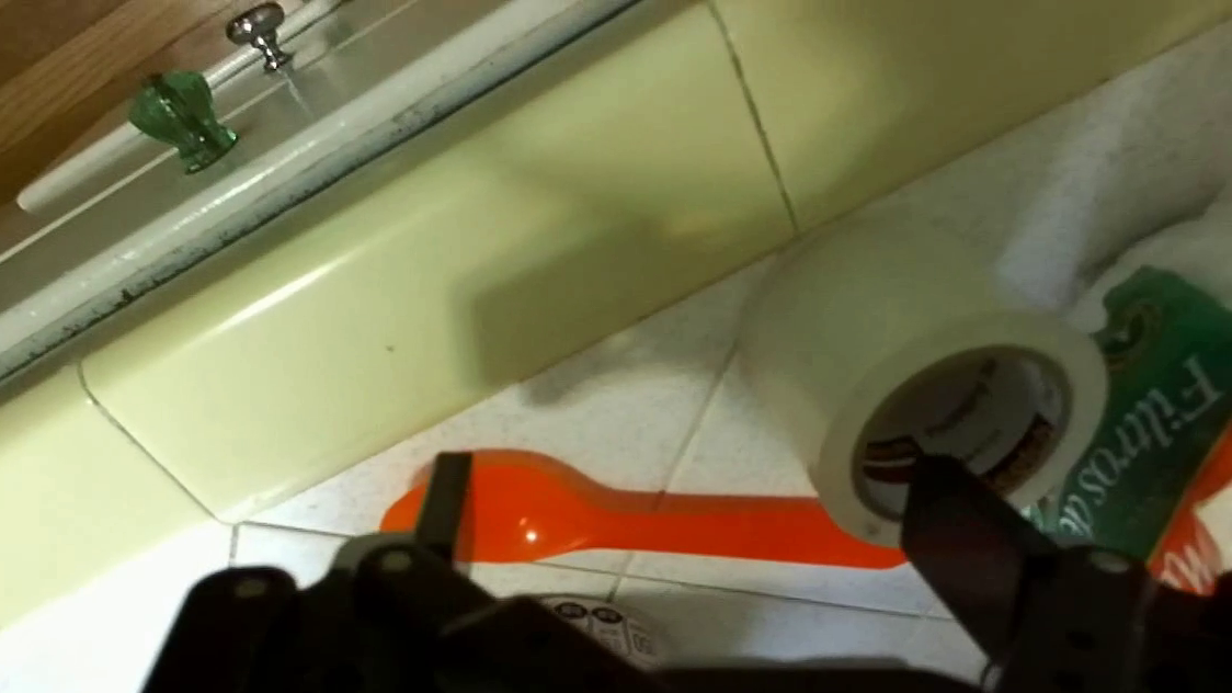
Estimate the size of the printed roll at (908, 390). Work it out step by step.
Real size ≈ 7.2 cm
Opposite edges: (764, 282), (1044, 492)
Apparent size = √((1044 − 764)² + (492 − 282)²) = 350 px
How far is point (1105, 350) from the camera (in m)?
0.169
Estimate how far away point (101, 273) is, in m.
0.276
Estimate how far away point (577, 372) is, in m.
0.196
